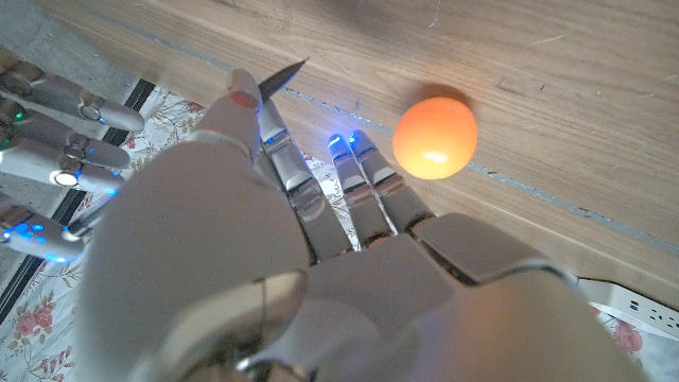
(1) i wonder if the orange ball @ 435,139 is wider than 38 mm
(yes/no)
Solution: Yes
